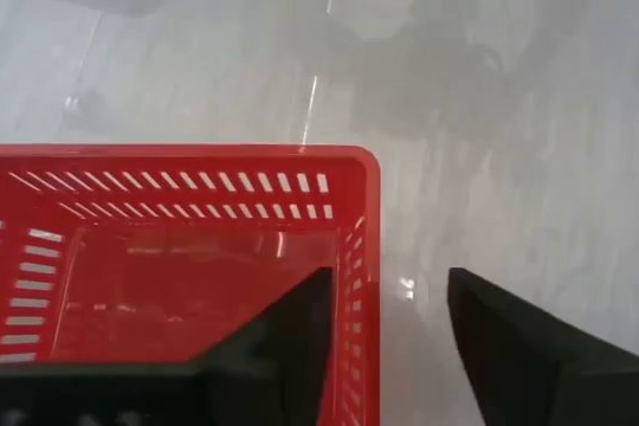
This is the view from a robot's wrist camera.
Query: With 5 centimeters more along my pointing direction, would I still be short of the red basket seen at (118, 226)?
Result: yes
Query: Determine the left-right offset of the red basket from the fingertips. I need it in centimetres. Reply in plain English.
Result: 12.2 centimeters to the left or so.
